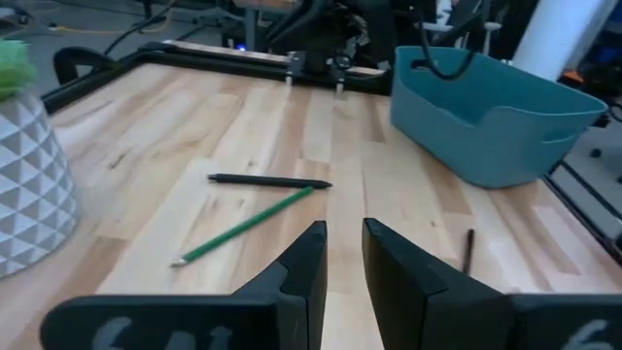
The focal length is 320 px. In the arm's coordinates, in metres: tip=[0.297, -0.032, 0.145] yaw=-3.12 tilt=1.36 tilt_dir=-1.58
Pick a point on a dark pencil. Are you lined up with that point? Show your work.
Dark pencil: pixel (221, 178)
Spot straight below the gripper: below the image
Error right in the image ≈ -0.101 m
Error up in the image ≈ 0.228 m
Image right, in the arm's axes = (cos(yaw), sin(yaw)) = (cos(-3.12), sin(-3.12)) = (-1.000, -0.022)
Image up, in the arm's axes = (-sin(yaw), cos(yaw)) = (0.022, -1.000)
Move = error right × image right + error up × image up = -0.101 × (-1.000, -0.022) + 0.228 × (0.022, -1.000) = (0.106, -0.226) m
Target = tip + move = (0.297, -0.032) + (0.106, -0.226) = (0.403, -0.258) m
Distance to move = √(0.106² + (-0.226)²) = 0.250 m
Lined up (within 0.02 m)? 0.250 ≥ 0.02, so no
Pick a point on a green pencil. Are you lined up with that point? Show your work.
Green pencil: pixel (212, 244)
Spot straight below the gripper: below the image
Error right in the image ≈ -0.085 m
Error up in the image ≈ 0.130 m
Image right, in the arm's axes = (cos(yaw), sin(yaw)) = (cos(-3.12), sin(-3.12)) = (-1.000, -0.022)
Image up, in the arm's axes = (-sin(yaw), cos(yaw)) = (0.022, -1.000)
Move = error right × image right + error up × image up = -0.085 × (-1.000, -0.022) + 0.130 × (0.022, -1.000) = (0.088, -0.128) m
Target = tip + move = (0.297, -0.032) + (0.088, -0.128) = (0.385, -0.160) m
Distance to move = √(0.088² + (-0.128)²) = 0.155 m
Lined up (within 0.02 m)? 0.155 ≥ 0.02, so no
